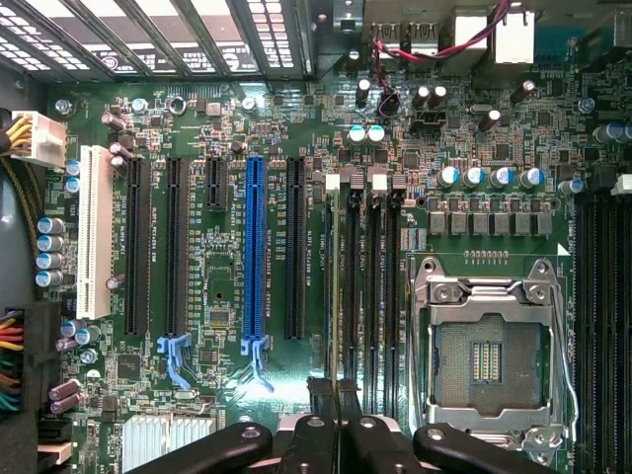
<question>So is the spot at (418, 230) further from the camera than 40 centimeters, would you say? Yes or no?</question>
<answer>No.</answer>
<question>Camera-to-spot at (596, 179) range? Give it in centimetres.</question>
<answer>Around 18 centimeters.</answer>
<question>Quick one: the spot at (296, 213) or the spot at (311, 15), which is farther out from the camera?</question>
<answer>The spot at (296, 213).</answer>
